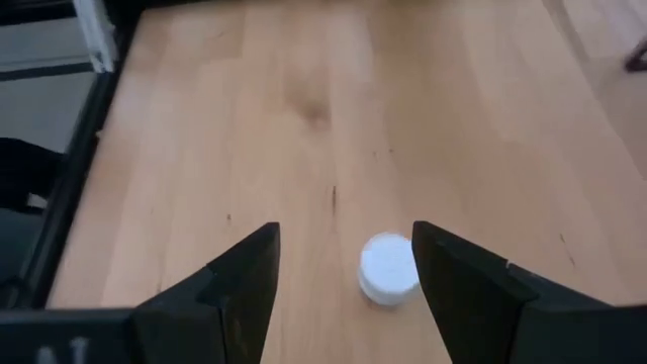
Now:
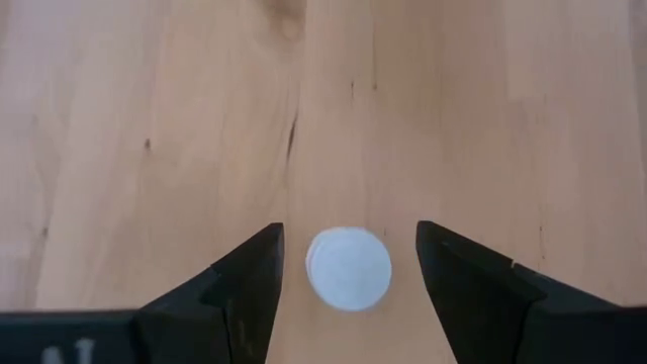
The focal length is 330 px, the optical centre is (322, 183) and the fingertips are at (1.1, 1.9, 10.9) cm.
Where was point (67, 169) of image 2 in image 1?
[174, 240]
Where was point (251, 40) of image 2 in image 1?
[294, 134]
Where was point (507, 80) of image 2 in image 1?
[495, 128]
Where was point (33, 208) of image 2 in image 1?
[152, 270]
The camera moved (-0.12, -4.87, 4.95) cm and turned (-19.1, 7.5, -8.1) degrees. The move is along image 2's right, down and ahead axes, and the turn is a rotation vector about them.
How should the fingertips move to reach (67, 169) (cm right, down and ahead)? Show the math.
Same point in image 1: (174, 240)
Lens distortion: small
Without the rotation = (174, 240) rotated by (19.1, -7.5, 8.1) degrees = (118, 103)
Shift in y = 103 - 169 = -66 px
Pixels from centre = 103 - 183 = -80 px
Depth = (focal length * move down - pixels from centre * move ahead) / shift = (330 * (-4.87) - (-80) * 4.95) / (-66) = (-1607.1 - (-396)) / (-66) = -1211.1 / (-66) = 18.3 cm
Right of the camera ~ -14.4 cm
Down from the camera ~ -0.8 cm
From the fingertips = (right, down, depth) - fingertips = (-14.4, -0.8, 18.3) - (1.1, 1.9, 10.9) = (-15.5, -2.7, 7.4) cm
Between the fingers? no
